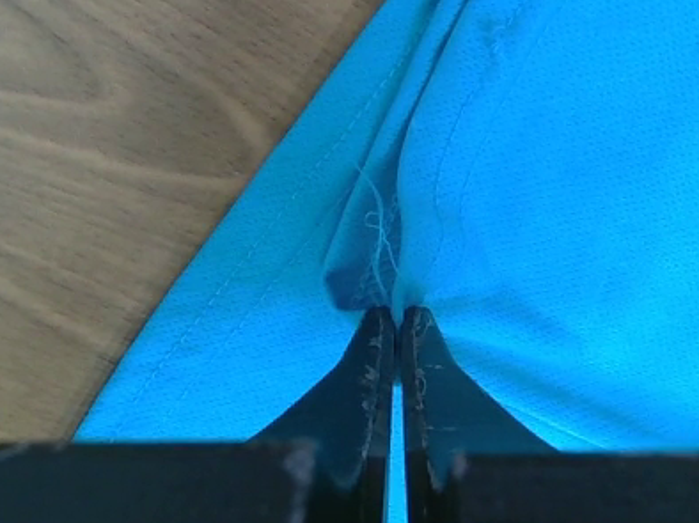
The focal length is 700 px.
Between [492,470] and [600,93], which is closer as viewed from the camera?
[492,470]

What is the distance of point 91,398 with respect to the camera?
17.0cm

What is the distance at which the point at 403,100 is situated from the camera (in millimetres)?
144

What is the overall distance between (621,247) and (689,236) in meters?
0.016

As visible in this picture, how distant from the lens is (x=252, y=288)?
16.0 centimetres

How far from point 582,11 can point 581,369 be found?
0.275 feet

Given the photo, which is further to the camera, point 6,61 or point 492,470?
point 6,61

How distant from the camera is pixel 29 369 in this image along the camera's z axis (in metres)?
0.167

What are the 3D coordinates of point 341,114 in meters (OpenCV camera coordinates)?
(-0.002, -0.032, 0.147)

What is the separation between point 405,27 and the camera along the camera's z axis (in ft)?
0.462

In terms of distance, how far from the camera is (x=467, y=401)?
9.2cm

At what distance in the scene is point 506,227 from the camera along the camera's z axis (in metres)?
0.155

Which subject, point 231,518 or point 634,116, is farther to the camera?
point 634,116

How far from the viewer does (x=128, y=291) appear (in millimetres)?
161

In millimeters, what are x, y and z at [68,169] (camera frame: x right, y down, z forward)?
(-60, -20, 151)

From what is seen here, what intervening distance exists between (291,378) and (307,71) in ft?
0.234

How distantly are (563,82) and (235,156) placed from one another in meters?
0.072

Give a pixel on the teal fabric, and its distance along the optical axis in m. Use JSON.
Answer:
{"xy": [685, 132], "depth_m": 0.148}
